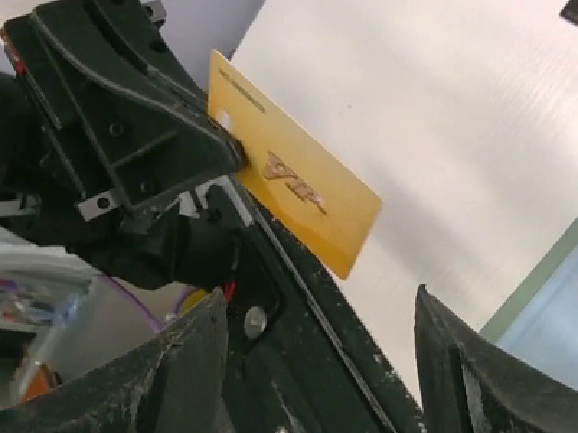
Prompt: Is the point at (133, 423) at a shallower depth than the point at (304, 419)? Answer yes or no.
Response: yes

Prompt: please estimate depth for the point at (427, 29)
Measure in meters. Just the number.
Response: 0.445

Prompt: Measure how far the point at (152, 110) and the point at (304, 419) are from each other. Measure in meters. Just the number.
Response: 0.278

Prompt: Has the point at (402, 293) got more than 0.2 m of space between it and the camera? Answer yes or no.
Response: yes

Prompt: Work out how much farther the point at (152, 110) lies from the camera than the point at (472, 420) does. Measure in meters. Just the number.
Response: 0.167

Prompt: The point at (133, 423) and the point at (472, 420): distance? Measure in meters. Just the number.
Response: 0.050

